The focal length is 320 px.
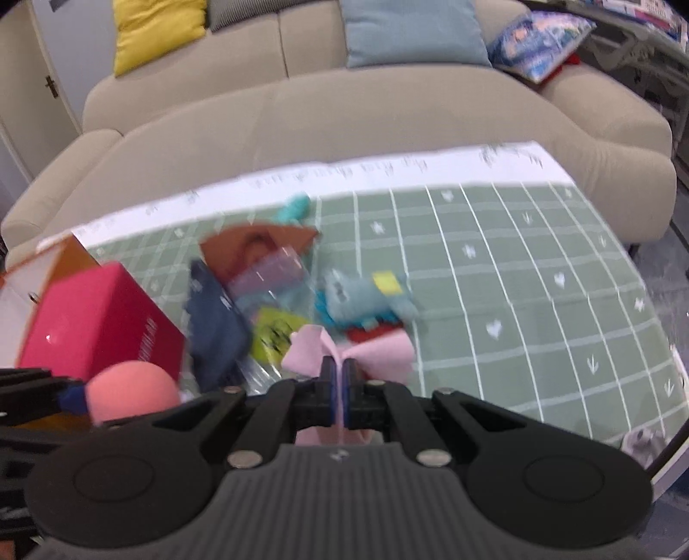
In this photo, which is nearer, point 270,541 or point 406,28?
point 270,541

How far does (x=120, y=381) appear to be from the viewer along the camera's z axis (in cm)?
12.7

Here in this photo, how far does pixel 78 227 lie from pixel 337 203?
614 millimetres

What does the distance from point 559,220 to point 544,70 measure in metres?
0.630

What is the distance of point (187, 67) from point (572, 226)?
1252 millimetres

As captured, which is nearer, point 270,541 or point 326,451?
point 270,541

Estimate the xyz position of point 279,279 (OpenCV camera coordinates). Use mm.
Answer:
(-54, -10, 280)

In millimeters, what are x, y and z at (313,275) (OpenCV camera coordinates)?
(-28, -16, 332)

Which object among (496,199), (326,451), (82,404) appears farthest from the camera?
(496,199)

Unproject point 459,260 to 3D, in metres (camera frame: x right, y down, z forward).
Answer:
(0.120, -0.030, 0.312)

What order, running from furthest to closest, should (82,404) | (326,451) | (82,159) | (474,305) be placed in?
(82,159), (474,305), (82,404), (326,451)

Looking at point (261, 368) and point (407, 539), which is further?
point (261, 368)

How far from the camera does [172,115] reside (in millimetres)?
884

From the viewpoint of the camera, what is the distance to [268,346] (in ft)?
0.830

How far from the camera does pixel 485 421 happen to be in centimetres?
7.3

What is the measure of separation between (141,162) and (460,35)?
97.3cm

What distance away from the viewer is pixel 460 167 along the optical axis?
418 mm

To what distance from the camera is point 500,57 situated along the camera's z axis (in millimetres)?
695

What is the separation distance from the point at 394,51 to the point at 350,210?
700 millimetres

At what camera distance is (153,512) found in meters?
0.035

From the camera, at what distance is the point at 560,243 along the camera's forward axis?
0.304m

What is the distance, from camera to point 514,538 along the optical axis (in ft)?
0.104

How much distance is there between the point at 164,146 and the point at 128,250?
426mm
